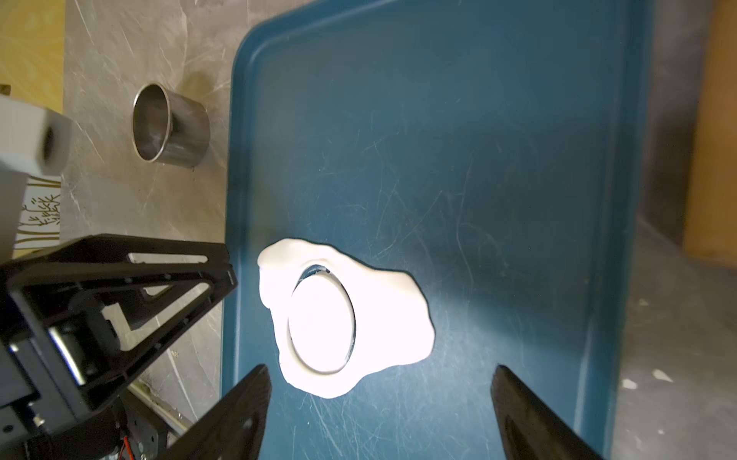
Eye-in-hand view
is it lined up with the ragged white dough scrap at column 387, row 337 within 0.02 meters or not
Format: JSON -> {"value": false}
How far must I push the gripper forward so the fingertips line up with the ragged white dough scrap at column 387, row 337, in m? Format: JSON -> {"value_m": 0.059}
